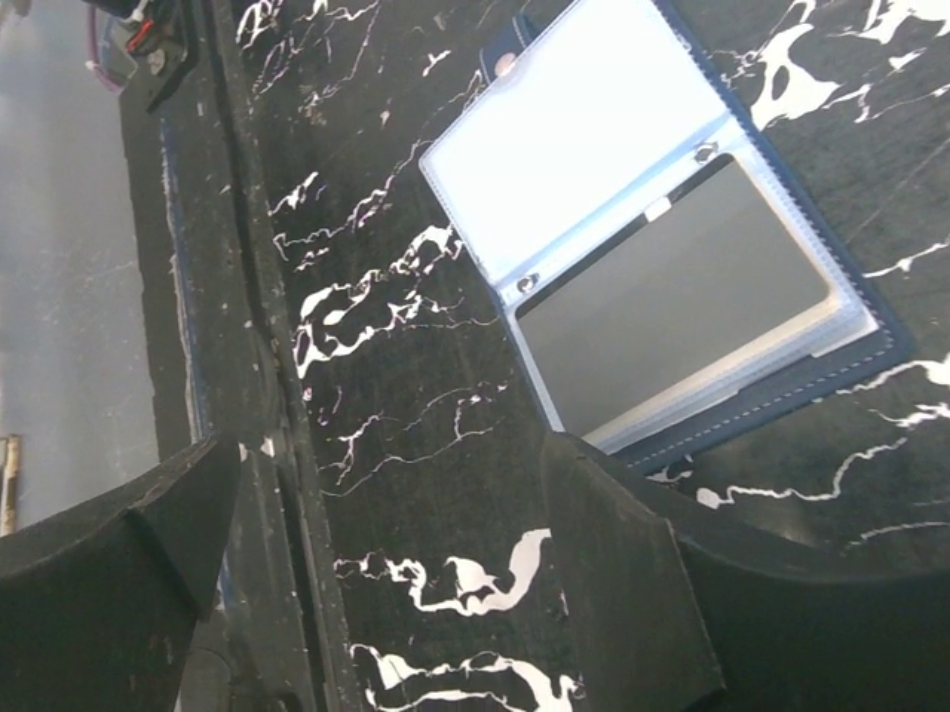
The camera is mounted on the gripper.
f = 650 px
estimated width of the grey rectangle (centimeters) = 4.9
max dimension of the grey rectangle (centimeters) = 8.4
